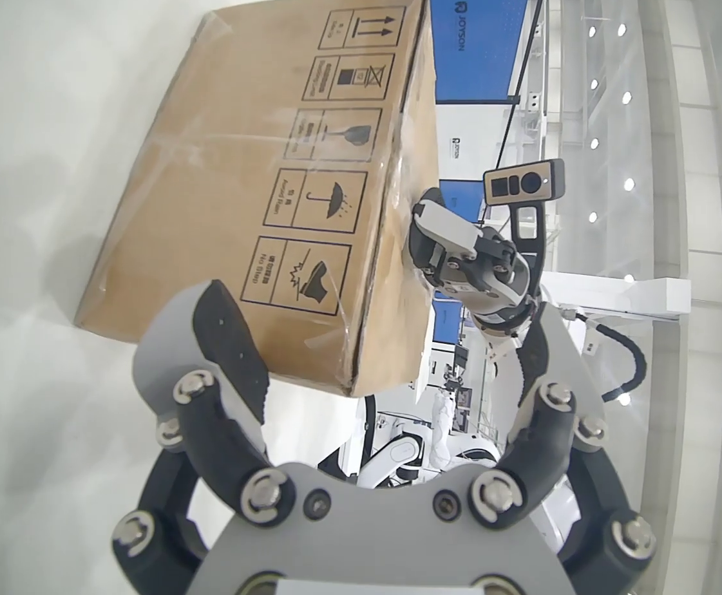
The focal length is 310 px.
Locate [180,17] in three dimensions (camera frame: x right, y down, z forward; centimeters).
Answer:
(-12.2, -18.7, 19.5)

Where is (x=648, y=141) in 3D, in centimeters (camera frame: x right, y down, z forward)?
(461.8, -251.3, 431.4)

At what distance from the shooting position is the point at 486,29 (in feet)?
6.615

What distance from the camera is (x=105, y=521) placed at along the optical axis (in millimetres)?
199

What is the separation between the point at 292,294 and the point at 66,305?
0.130 m

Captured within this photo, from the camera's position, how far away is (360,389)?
140 millimetres

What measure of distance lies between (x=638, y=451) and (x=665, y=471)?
46.9 centimetres

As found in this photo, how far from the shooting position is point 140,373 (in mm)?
84

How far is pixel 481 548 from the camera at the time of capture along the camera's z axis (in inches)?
2.05

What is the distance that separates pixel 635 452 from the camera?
4.582 meters

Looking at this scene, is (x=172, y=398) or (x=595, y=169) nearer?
(x=172, y=398)

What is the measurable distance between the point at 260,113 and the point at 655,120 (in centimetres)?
693.3

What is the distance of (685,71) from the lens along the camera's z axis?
3780 millimetres

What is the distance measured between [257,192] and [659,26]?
7.765 meters

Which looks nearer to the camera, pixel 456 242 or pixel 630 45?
pixel 456 242

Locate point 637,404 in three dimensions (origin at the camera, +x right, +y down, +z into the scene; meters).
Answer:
(4.600, 1.809, 4.665)

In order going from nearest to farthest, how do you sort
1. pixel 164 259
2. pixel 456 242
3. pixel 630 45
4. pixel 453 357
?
1. pixel 164 259
2. pixel 456 242
3. pixel 453 357
4. pixel 630 45

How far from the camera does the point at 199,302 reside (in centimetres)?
9.6

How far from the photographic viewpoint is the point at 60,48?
142 mm

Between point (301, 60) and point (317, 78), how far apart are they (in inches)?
0.75

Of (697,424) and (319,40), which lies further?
(697,424)

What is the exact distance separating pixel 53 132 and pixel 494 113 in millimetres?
3405

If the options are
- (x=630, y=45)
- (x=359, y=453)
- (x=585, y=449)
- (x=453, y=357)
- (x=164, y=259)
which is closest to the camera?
(x=585, y=449)
